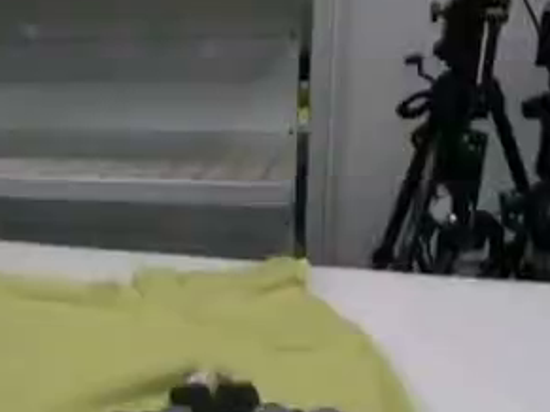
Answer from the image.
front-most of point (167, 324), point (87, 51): point (167, 324)
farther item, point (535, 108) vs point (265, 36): point (265, 36)
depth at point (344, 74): 1.41 metres
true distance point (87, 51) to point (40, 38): 0.11 metres
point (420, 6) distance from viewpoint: 1.39 metres
